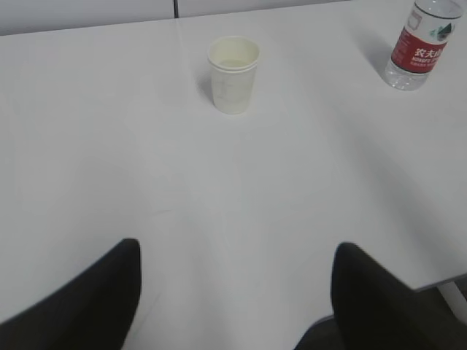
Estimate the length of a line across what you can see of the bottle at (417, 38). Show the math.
Real size ≈ 6.0 cm
Edge pixels: (402, 31), (442, 50)
Apparent size = sqrt((442 - 402)^2 + (50 - 31)^2) = 44 px
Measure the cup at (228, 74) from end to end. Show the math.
Real size ≈ 10.3 cm
Edge pixels: (222, 111), (236, 36)
Apparent size = sqrt((236 - 222)^2 + (111 - 36)^2) = 76 px
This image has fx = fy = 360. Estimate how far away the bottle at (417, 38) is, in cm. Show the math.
Distance from the camera = focal length * real size / apparent size = 360 * 6.0 / 44 = 49.1 cm
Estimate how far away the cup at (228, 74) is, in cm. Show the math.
Distance from the camera = focal length * real size / apparent size = 360 * 10.3 / 76 = 48.8 cm
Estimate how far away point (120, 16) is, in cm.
65.4
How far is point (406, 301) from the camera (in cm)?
8.3
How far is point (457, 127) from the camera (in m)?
0.50
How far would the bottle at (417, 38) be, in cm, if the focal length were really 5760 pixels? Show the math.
Distance from the camera = focal length * real size / apparent size = 5760 * 6.0 / 44 = 785.5 cm
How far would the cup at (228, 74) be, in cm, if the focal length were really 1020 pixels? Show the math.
Distance from the camera = focal length * real size / apparent size = 1020 * 10.3 / 76 = 138.2 cm
